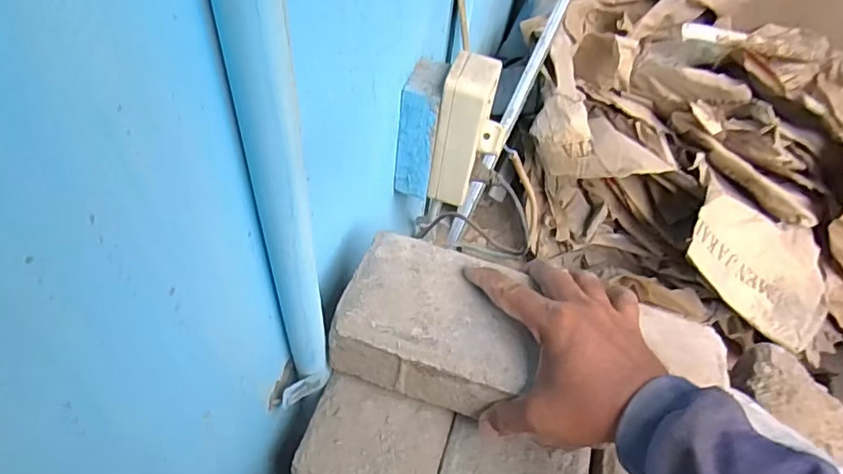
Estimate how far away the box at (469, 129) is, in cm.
54.8
